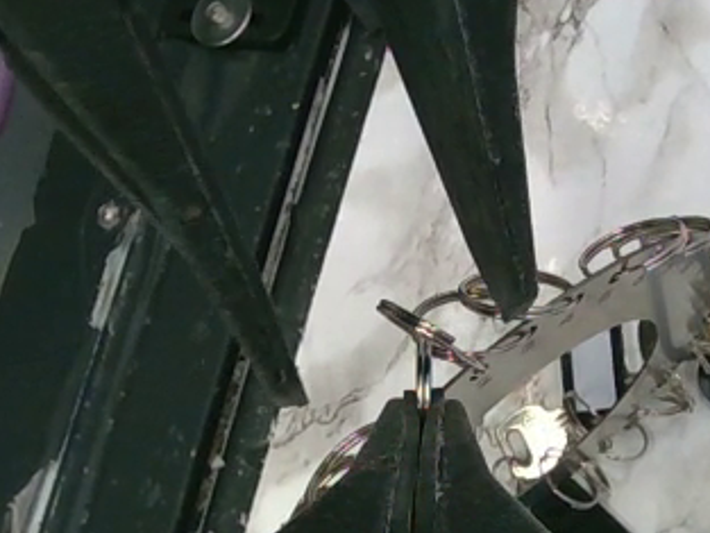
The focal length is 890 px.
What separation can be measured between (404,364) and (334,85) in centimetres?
12.7

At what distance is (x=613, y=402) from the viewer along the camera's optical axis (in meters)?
0.290

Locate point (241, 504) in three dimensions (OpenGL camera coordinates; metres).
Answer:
(-0.043, -0.091, -0.345)

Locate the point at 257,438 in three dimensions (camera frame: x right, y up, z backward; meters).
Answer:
(-0.037, -0.067, -0.350)

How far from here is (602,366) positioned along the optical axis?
0.295 m

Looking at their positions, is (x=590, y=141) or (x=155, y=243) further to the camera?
(x=155, y=243)

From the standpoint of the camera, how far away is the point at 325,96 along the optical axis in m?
0.383

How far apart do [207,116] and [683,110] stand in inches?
8.01

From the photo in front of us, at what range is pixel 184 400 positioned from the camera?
0.367 meters

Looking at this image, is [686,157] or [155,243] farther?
[155,243]

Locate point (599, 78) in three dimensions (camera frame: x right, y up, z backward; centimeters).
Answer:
(9.2, 7.1, -32.8)

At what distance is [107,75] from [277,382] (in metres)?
0.050

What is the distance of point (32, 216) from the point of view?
16.78 inches

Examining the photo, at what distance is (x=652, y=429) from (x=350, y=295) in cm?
12.5

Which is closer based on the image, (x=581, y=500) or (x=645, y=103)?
(x=581, y=500)

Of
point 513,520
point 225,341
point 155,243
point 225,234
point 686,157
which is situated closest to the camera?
point 513,520

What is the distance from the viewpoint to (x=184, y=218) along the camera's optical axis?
119 millimetres

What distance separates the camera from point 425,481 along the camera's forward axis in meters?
0.107

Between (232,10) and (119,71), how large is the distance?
1.022ft

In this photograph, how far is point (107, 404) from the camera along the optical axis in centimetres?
38.1

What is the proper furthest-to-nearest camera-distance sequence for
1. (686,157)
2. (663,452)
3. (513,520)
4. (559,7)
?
(559,7), (686,157), (663,452), (513,520)

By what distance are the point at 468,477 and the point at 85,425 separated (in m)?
0.305

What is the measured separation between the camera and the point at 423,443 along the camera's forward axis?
4.87 inches
